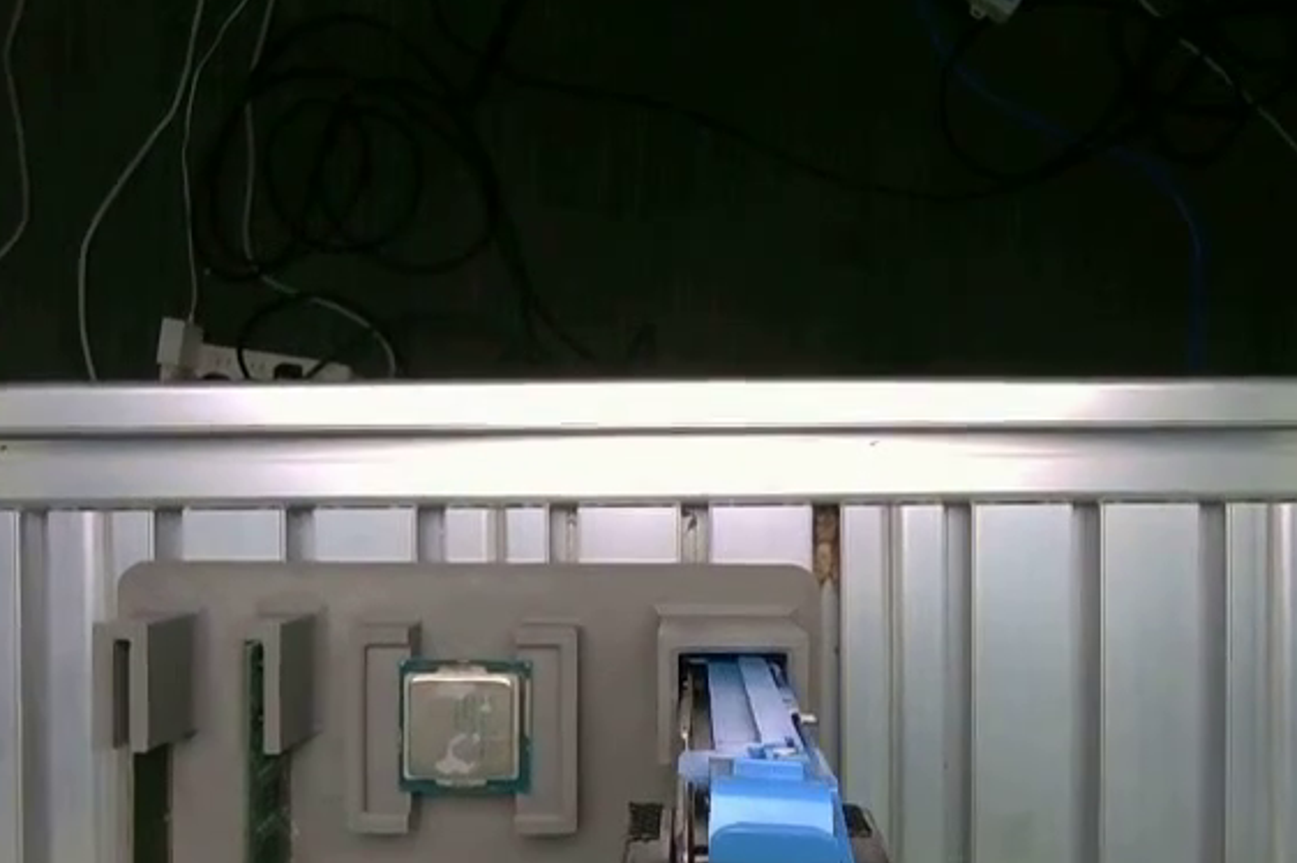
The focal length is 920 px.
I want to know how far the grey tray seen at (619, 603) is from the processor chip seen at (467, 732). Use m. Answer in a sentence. It comes to 0.056 meters.
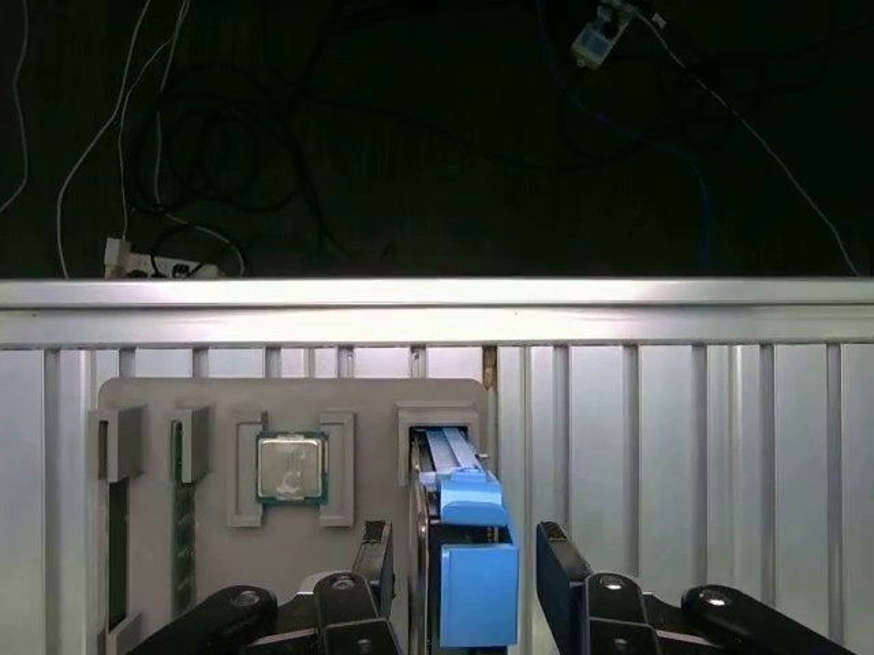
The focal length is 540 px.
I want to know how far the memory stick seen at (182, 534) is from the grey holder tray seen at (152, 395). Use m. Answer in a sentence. It comes to 0.073 meters.
